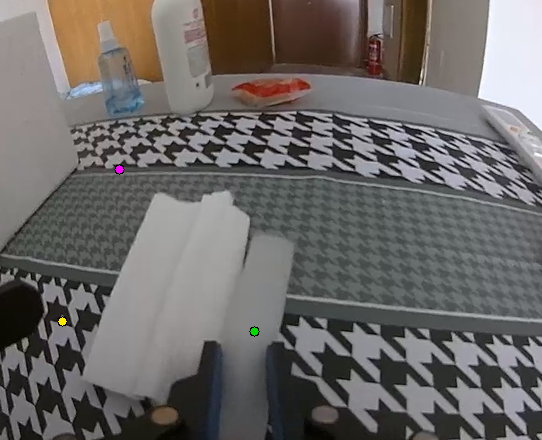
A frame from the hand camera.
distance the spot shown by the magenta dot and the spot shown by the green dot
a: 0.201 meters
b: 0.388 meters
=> a
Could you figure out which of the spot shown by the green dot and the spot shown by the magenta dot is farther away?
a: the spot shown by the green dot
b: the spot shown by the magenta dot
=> b
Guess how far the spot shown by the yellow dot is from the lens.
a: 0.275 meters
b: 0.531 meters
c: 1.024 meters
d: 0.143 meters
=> d
